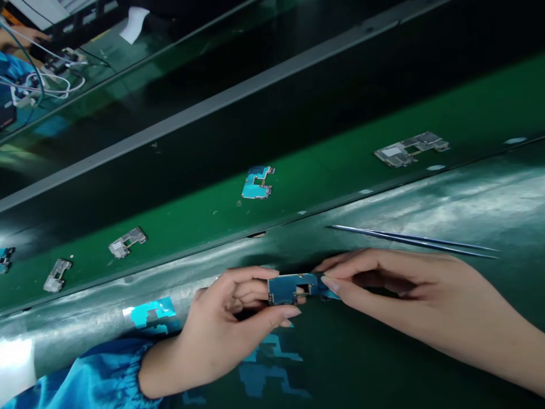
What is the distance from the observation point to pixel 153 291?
20.8cm

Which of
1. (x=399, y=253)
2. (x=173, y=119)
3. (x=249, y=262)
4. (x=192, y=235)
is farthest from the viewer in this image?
(x=173, y=119)

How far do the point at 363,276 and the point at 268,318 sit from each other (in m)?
0.105

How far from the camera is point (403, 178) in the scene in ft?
0.886

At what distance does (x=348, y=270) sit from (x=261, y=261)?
0.090 m

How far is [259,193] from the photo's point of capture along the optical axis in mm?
262

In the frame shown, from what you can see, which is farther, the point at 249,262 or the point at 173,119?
the point at 173,119

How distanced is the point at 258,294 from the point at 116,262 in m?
0.235

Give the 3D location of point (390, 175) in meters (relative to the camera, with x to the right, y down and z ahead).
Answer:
(0.136, -0.045, 0.271)

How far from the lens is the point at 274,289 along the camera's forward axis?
176 millimetres

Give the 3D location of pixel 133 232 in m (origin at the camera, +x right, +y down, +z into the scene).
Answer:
(-0.224, 0.061, 0.246)

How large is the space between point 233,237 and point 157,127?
1.053 ft

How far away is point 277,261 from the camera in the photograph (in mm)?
225

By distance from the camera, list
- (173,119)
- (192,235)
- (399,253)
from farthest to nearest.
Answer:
(173,119) → (192,235) → (399,253)

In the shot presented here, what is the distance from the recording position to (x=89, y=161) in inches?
11.61

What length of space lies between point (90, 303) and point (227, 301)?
24.6 cm

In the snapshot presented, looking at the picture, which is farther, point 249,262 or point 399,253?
point 249,262

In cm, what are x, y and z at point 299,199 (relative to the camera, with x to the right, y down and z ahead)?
(3.2, -0.8, 26.1)

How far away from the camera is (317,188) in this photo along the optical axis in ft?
0.875

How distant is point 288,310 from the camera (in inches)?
6.76

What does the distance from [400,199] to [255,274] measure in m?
0.197

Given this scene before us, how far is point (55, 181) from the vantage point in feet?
0.940

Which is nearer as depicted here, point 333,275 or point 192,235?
point 333,275
